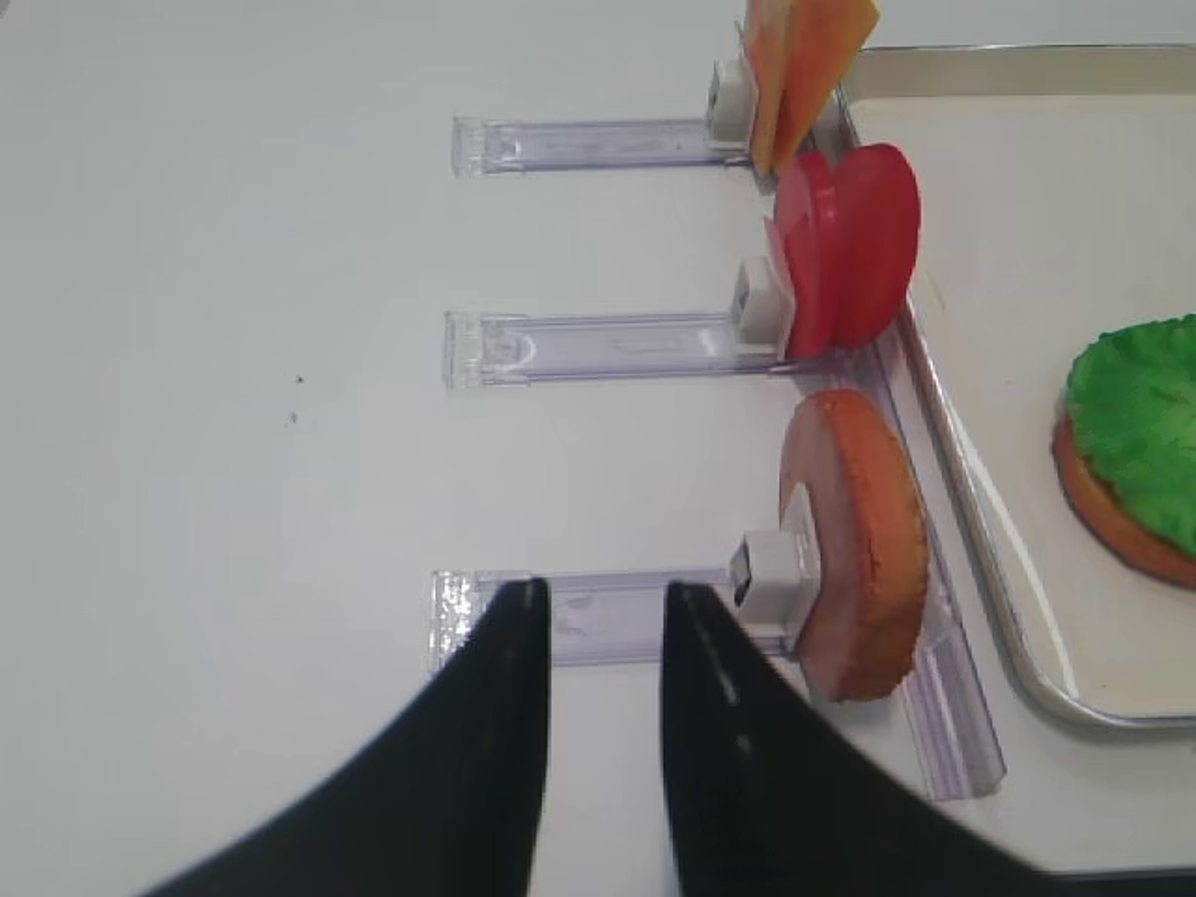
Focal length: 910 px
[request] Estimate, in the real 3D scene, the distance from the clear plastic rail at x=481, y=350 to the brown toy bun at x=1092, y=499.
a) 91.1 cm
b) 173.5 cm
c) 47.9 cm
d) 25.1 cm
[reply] d
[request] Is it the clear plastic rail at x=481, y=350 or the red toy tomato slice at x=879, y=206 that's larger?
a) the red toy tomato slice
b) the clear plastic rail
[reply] b
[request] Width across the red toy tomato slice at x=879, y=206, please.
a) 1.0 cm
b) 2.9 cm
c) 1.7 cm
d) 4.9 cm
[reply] b
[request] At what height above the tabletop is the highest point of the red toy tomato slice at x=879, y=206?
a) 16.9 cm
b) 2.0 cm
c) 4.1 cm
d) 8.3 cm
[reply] d
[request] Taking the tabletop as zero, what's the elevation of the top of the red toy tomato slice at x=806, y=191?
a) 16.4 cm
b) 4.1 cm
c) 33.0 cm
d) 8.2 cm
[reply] d
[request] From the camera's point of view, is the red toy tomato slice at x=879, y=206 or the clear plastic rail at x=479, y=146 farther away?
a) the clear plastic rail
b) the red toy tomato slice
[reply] a
